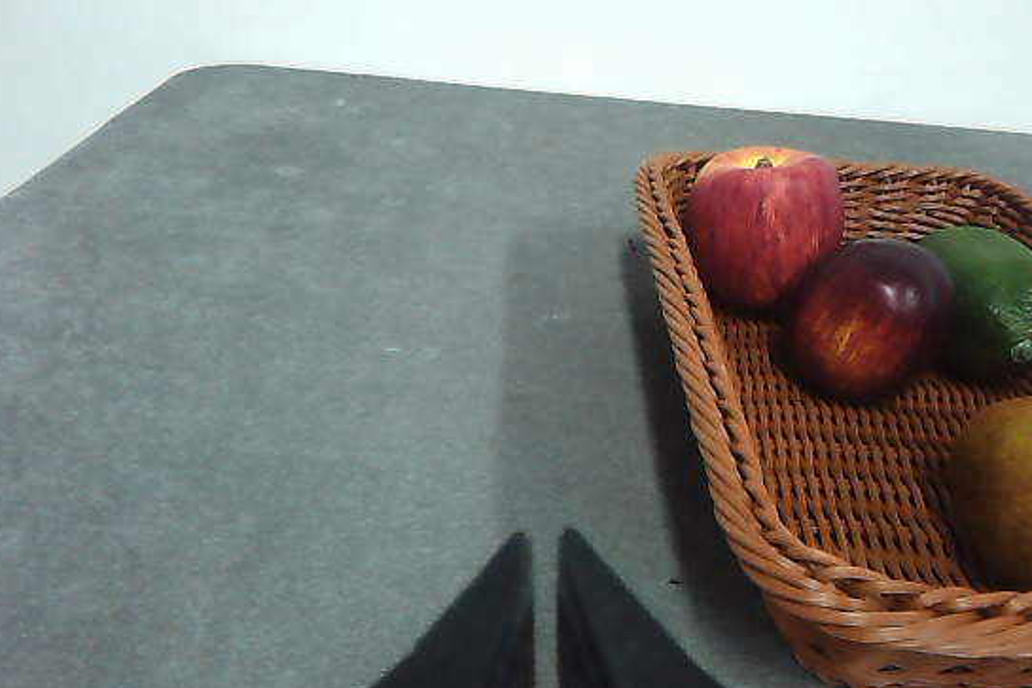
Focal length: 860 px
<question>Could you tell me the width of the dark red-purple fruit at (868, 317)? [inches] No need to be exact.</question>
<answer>2in</answer>
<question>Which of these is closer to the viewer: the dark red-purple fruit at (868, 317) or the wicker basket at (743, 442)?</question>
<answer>The wicker basket</answer>
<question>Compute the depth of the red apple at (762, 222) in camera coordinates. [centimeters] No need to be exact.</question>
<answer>36cm</answer>
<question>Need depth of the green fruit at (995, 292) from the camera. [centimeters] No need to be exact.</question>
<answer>34cm</answer>
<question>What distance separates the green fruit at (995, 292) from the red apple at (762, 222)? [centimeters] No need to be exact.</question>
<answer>9cm</answer>
